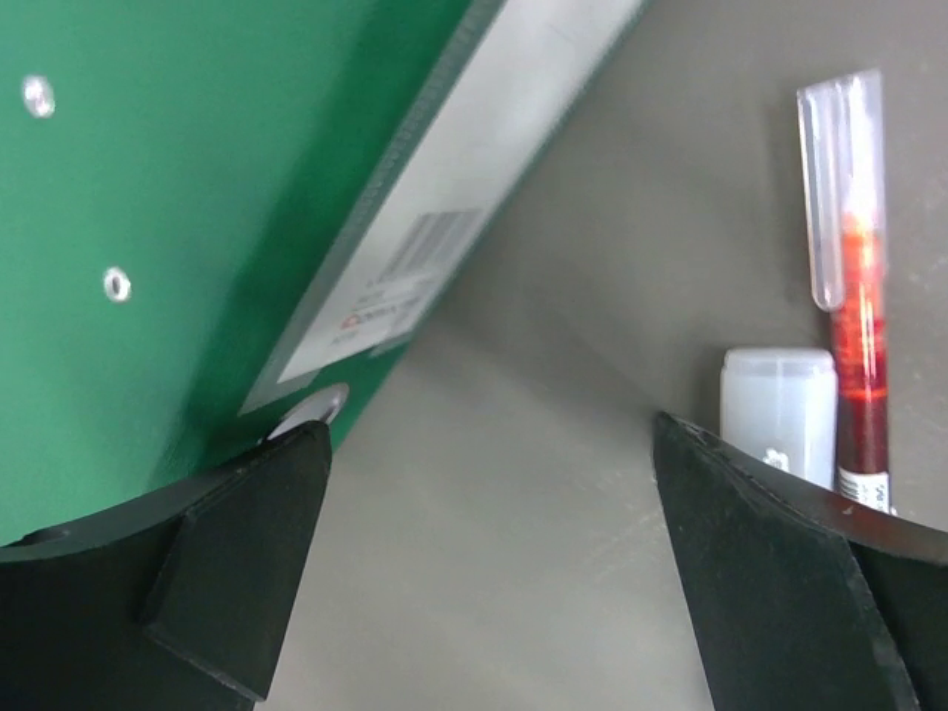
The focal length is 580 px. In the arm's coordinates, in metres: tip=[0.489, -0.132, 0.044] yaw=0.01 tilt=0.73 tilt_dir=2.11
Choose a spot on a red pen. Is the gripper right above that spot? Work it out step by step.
Red pen: at (840, 110)
Spot straight below the gripper: (509, 411)
Gap right in the image ≈ 0.072 m
Gap up in the image ≈ 0.073 m
Image right, in the arm's axes = (cos(yaw), sin(yaw)) = (cos(0.01), sin(0.01)) = (1.000, 0.010)
Image up, in the arm's axes = (-sin(yaw), cos(yaw)) = (-0.010, 1.000)
Move = gap right × image right + gap up × image up = 0.072 × (1.000, 0.010) + 0.073 × (-0.010, 1.000) = (0.071, 0.074) m
Target = tip + move = (0.489, -0.132) + (0.071, 0.074) = (0.560, -0.058) m
Length of the move = √(0.071² + 0.074²) = 0.103 m
Lined up (within 0.02 m)? 0.103 ≥ 0.02, so no
